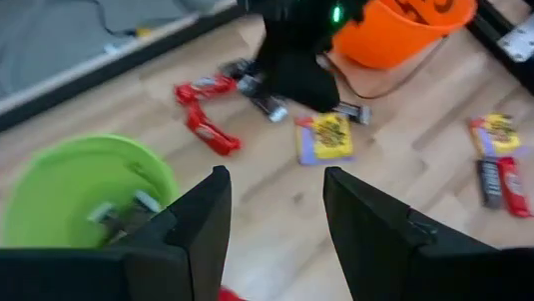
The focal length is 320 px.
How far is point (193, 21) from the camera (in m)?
0.494
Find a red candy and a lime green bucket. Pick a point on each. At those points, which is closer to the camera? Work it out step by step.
Red candy: at (507, 165), depth ≈ 50.4 cm
Lime green bucket: at (90, 172), depth ≈ 34.9 cm
Comparison: 34.9 < 50.4
Closer: lime green bucket
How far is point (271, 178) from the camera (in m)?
0.439
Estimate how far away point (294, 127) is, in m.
0.472
